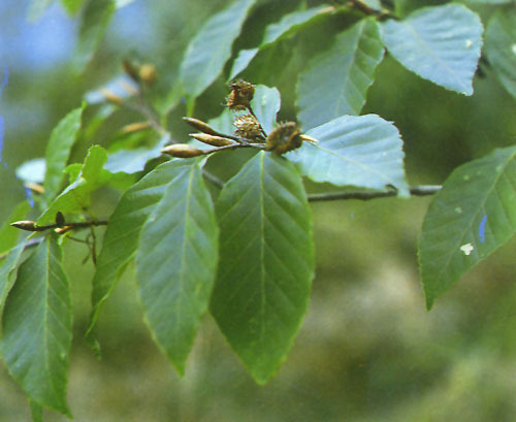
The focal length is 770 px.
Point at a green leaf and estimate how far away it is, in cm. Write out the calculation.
Location: (262, 261)
Edge pixels: (260, 383), (266, 154)
Apparent size = √((266 − 260)² + (383 − 154)²) = 229 px
Physical size ≈ 8.8 cm
Distance from the camera = focal length × physical size / apparent size = 770 × 8.8 / 229 = 29.6 cm
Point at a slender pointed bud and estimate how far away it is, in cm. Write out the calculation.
Location: (212, 139)
Edge pixels: (189, 134), (233, 142)
Apparent size = √((233 − 189)² + (142 − 134)²) = 45 px
Physical size ≈ 1.9 cm
Distance from the camera = focal length × physical size / apparent size = 770 × 1.9 / 45 = 32.5 cm
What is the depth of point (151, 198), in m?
0.321
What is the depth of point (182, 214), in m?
0.296
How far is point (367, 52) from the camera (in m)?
0.390
